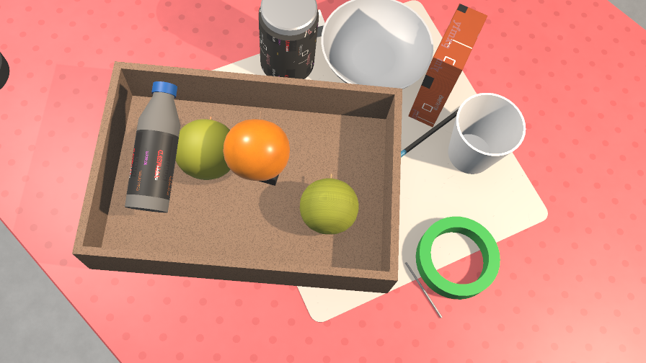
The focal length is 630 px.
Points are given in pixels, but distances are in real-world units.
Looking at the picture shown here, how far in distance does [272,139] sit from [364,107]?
18.1cm

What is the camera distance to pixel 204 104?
0.891 meters

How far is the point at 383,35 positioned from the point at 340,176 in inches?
9.50

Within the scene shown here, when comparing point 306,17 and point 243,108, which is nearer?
point 306,17

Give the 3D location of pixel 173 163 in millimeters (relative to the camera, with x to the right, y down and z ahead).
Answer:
(-184, -23, 775)

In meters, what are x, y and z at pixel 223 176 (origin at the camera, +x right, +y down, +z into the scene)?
(-0.135, -0.006, 0.853)

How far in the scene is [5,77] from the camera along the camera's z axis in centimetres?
87.7

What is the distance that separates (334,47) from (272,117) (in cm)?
14.2

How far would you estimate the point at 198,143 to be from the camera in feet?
2.561

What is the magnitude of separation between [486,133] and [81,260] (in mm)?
560

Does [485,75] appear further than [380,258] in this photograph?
Yes

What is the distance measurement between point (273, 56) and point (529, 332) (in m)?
0.493

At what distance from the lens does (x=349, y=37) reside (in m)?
0.945

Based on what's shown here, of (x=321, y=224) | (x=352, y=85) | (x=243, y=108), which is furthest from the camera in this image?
(x=243, y=108)

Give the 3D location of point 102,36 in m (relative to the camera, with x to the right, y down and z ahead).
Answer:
(-0.323, -0.213, 0.925)

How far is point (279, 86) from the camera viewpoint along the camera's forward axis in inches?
32.98

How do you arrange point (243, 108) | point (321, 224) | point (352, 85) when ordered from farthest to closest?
point (243, 108)
point (352, 85)
point (321, 224)

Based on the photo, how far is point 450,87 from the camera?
0.803 metres

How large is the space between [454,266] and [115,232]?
0.444 meters

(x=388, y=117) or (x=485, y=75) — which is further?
(x=485, y=75)

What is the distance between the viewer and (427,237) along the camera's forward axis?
820 mm

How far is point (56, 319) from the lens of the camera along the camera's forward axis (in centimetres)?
166.1

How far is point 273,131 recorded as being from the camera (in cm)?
75.3
